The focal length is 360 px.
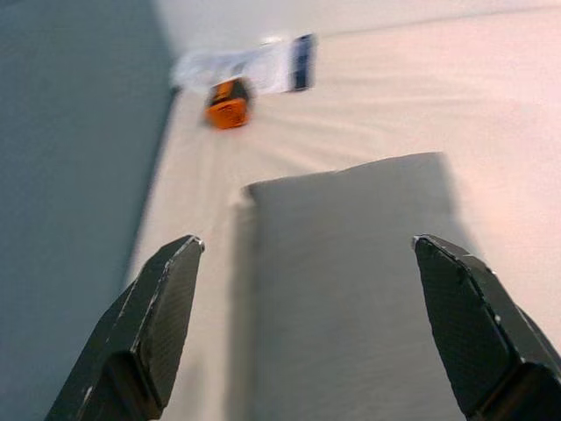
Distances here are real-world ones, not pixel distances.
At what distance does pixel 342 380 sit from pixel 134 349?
245mm

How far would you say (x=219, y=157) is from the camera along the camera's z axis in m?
0.628

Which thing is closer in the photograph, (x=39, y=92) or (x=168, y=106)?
(x=39, y=92)

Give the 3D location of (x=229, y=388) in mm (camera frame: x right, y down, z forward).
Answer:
(-56, 183, 365)

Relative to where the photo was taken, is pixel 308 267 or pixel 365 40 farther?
pixel 365 40

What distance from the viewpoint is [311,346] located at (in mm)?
297

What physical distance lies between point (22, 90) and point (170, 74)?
458mm

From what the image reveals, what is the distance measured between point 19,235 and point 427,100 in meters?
0.627

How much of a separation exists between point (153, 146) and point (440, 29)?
0.668 meters

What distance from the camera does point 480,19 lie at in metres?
0.794

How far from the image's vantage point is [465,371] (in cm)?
8.0

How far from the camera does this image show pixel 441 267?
93 millimetres

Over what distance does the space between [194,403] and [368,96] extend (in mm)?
572

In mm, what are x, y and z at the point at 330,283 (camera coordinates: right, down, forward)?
(43, 66, 323)

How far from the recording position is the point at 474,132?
1.839 ft

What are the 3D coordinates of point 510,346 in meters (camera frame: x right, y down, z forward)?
(0.043, 0.025, 0.066)

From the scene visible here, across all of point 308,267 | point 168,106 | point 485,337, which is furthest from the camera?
point 168,106

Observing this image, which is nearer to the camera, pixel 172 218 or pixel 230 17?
pixel 172 218

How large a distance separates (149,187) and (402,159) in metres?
0.407

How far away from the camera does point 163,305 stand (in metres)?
0.078

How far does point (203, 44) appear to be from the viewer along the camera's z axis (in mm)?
819

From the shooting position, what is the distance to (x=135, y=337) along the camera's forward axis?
0.221 ft

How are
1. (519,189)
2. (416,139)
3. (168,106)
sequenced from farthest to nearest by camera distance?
1. (168,106)
2. (416,139)
3. (519,189)
